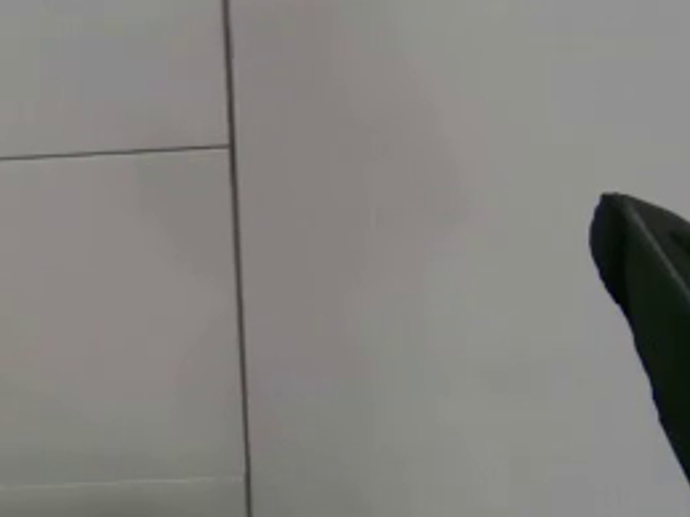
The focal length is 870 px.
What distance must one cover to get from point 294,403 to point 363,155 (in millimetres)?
172

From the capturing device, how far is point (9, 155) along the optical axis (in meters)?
0.333

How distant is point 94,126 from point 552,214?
0.687ft

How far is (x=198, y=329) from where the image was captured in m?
0.426

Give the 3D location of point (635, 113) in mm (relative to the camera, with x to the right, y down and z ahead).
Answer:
(116, -60, 376)

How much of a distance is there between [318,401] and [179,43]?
23.9cm

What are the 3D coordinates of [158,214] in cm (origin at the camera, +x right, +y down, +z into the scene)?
(-8.2, -1.9, 36.9)

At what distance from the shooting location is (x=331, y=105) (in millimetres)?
346

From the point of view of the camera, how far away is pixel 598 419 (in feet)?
1.774

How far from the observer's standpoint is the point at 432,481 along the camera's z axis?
0.565 meters

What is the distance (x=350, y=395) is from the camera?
0.487 m

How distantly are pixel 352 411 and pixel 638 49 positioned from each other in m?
0.246

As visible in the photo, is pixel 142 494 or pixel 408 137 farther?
pixel 142 494

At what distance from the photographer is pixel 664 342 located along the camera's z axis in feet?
0.372

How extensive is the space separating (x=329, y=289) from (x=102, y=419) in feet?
0.498

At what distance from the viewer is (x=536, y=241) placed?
1.383 ft

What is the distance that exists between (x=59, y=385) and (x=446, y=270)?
0.205m

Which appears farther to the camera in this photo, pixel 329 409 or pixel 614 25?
pixel 329 409

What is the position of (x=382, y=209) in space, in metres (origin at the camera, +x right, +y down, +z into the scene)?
(0.014, -0.022, 0.391)

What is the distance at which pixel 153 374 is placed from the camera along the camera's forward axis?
445 millimetres
